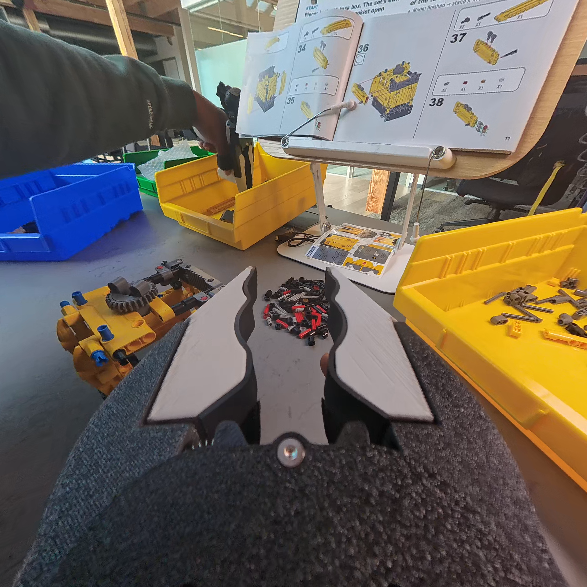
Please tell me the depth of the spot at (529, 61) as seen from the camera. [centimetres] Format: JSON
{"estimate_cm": 21.4}
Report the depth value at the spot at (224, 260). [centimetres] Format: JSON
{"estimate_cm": 40.8}
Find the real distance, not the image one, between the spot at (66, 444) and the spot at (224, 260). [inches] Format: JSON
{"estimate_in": 11.2}
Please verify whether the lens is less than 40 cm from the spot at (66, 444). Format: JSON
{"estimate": true}
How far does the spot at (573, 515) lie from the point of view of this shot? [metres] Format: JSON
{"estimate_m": 0.150}
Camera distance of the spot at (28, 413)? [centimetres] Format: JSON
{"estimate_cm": 20.2}
